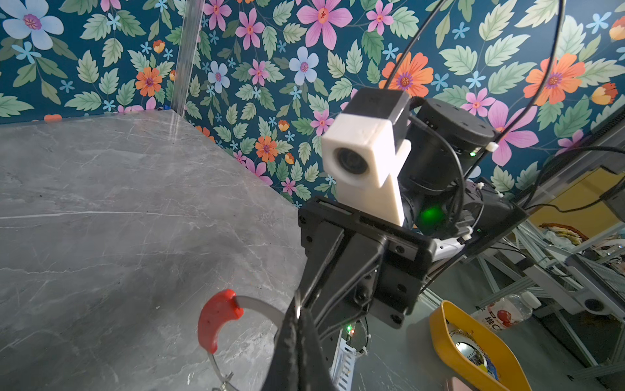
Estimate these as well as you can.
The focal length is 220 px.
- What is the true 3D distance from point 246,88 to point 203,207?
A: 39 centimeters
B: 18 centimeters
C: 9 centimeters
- A
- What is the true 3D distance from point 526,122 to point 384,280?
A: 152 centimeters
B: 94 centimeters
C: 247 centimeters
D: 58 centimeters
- D
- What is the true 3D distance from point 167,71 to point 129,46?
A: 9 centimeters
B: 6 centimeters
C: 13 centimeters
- C
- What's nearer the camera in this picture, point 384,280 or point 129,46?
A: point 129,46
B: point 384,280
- B
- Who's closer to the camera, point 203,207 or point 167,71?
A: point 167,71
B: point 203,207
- B
